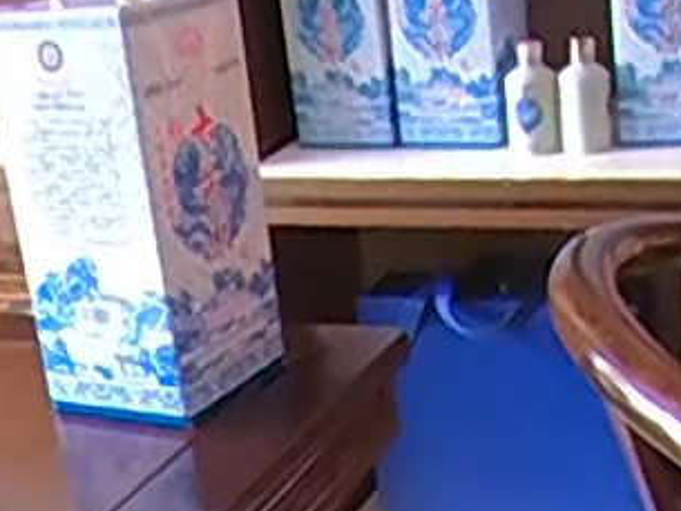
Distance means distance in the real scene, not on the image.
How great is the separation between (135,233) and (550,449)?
82.1 centimetres

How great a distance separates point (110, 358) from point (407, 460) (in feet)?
2.698

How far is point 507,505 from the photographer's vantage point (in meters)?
1.634

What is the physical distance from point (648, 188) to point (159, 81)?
0.684 meters

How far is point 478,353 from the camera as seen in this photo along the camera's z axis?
157.6cm

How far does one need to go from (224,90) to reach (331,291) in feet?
3.536

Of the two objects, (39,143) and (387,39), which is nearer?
(39,143)

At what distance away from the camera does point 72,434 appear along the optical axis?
974 millimetres

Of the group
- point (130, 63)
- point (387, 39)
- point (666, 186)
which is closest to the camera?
point (130, 63)

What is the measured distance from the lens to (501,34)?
148.8 centimetres

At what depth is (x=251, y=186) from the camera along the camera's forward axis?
0.952m

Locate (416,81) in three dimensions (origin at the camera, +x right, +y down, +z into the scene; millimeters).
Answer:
(87, -198, 1552)

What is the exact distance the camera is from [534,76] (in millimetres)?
1482

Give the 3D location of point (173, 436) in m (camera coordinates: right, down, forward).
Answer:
(-0.113, 0.123, 0.922)

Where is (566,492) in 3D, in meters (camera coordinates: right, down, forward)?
(0.266, 0.279, 1.583)

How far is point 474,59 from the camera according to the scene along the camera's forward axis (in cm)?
150.9

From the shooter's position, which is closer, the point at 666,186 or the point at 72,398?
the point at 72,398

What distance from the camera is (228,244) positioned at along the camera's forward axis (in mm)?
944

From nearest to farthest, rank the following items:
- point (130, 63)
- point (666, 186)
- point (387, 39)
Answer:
point (130, 63), point (666, 186), point (387, 39)

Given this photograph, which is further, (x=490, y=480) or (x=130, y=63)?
(x=490, y=480)

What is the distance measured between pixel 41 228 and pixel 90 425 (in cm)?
14.5

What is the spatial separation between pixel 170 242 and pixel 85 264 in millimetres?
65

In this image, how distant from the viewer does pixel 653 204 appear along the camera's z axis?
4.648 feet
